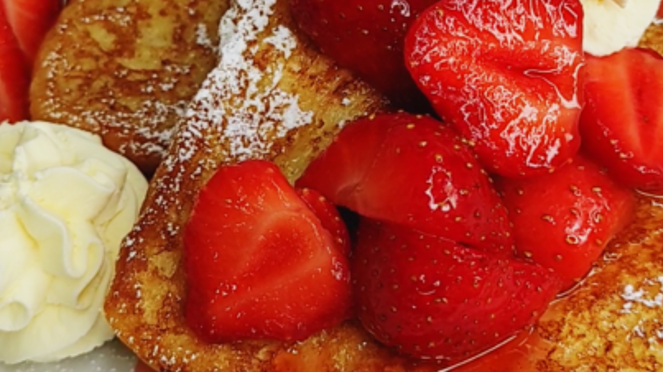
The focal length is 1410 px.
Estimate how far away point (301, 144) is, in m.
0.309
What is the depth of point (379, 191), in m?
0.269
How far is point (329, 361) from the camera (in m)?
0.288
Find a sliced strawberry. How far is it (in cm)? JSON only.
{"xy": [412, 180], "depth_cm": 26.5}
